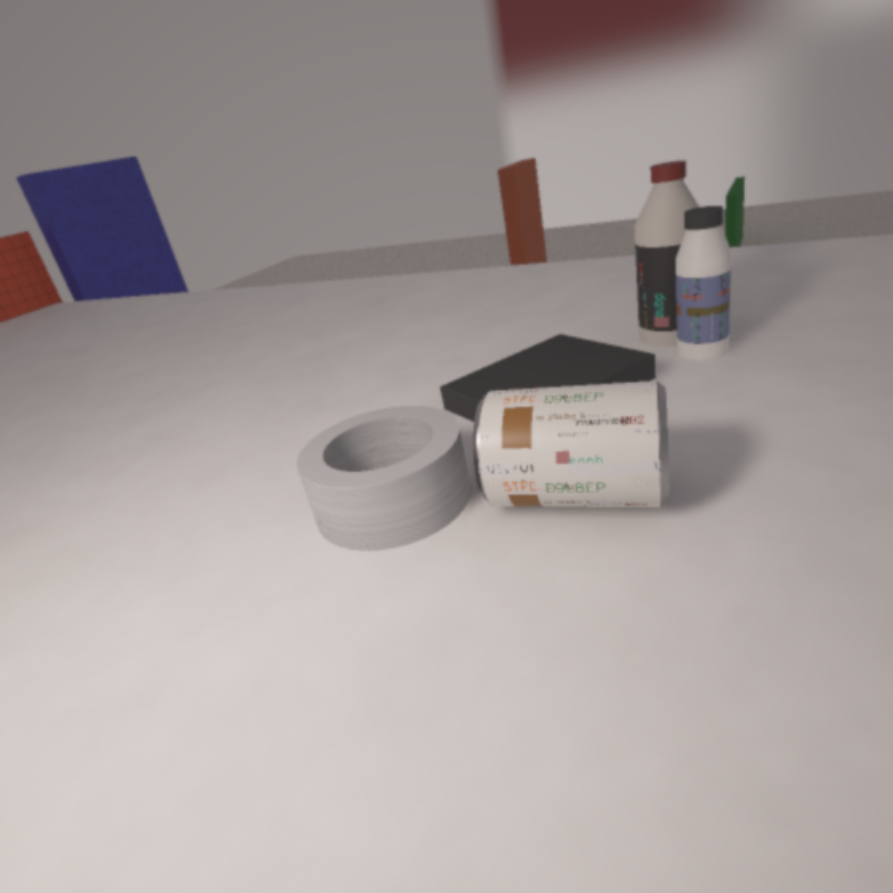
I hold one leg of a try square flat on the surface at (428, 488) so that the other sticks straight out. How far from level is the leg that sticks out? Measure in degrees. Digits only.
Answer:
0
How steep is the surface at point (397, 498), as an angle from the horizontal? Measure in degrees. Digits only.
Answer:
90
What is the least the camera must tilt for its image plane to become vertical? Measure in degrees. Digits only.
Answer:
27
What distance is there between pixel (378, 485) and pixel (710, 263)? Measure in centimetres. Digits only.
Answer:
34.2
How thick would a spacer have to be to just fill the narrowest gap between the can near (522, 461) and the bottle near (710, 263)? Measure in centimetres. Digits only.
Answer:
18.3
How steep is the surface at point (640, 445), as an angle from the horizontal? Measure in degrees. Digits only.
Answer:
62
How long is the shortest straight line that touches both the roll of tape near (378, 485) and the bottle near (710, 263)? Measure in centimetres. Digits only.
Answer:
25.0
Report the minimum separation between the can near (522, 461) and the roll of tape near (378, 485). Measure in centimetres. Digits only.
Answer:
1.8
